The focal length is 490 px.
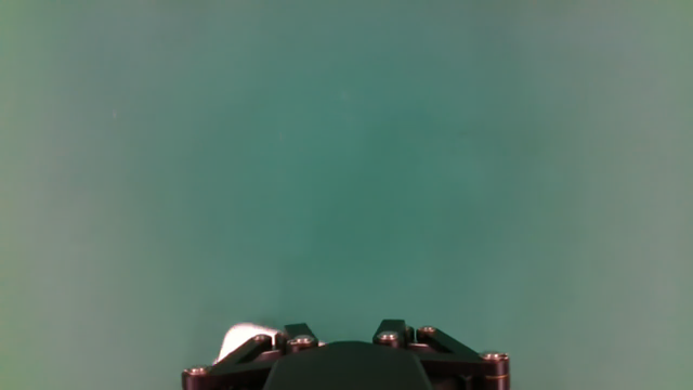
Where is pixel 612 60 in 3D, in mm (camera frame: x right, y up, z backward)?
(217, 118, -408)

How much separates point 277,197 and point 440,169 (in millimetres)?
130

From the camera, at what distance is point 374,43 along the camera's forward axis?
0.417 meters

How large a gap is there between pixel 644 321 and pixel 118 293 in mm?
388

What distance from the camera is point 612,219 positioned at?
0.375m

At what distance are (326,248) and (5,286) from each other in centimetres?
24.6

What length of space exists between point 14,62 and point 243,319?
0.301m

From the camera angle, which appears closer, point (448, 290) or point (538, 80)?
point (448, 290)

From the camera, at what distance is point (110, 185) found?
1.281 feet

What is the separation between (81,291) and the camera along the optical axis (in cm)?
37.0

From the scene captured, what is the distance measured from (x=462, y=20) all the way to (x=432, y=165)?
13.4cm

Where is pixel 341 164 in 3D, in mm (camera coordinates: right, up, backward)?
(-7, 30, -391)

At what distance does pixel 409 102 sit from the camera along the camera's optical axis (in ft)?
1.321

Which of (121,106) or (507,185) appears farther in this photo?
(121,106)

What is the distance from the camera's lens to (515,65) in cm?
40.9

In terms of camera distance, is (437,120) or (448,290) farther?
(437,120)

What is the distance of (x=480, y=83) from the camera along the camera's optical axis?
0.406 meters

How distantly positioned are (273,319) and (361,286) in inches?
2.72

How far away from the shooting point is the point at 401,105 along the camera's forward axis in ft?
1.319

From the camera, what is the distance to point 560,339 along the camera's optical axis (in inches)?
13.91

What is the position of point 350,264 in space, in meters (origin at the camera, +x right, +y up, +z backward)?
(0.000, -0.048, -0.370)
